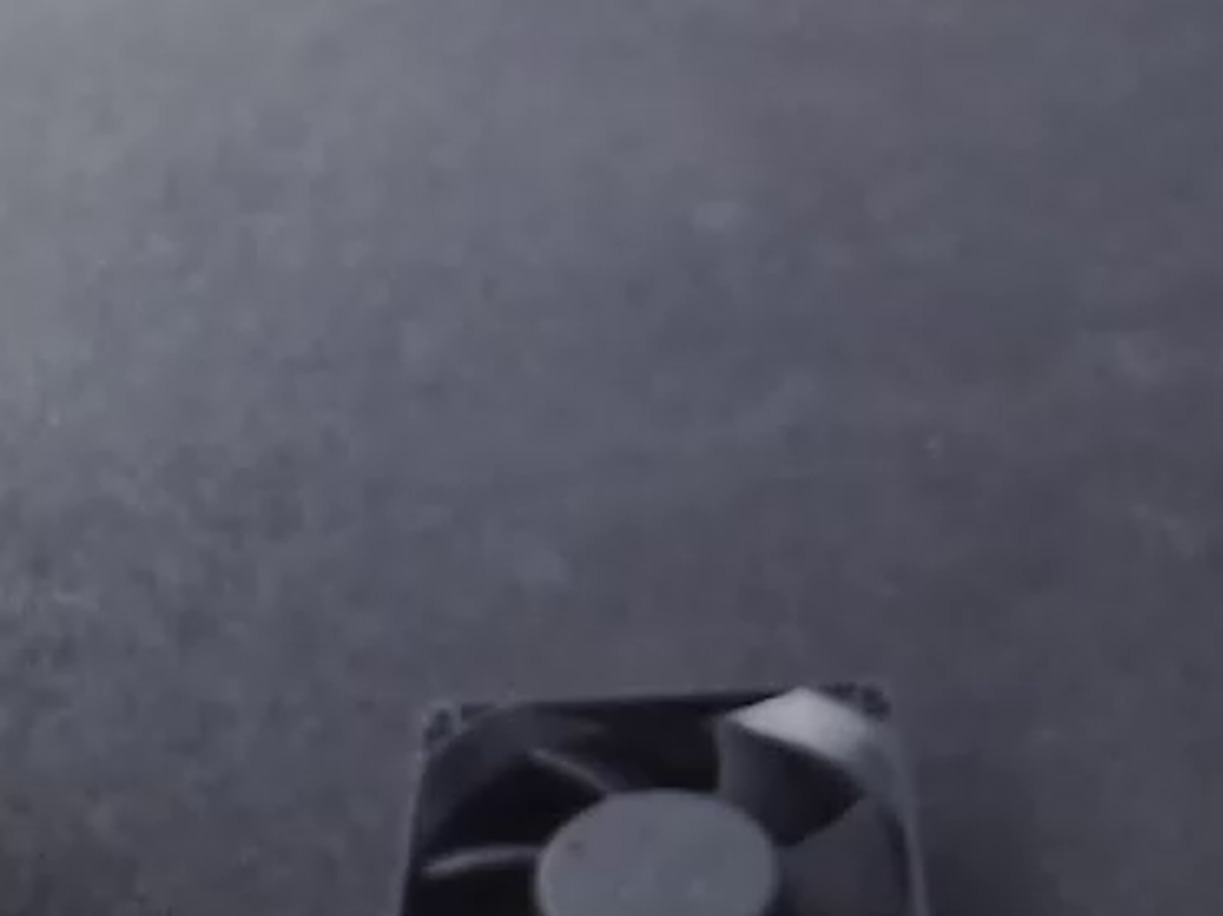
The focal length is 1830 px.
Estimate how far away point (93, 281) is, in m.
0.59
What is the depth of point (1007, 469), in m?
0.46
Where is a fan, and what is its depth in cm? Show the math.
Position in the image: (674, 881)
Edges: (404, 899), (914, 869)
Size in the image = √((914 − 404)² + (899 − 869)²) = 511 px
True size ≈ 9.0 cm
Distance = focal length × true size / size in the image = 1830 × 9.0 / 511 = 32.2 cm
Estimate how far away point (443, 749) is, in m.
0.34
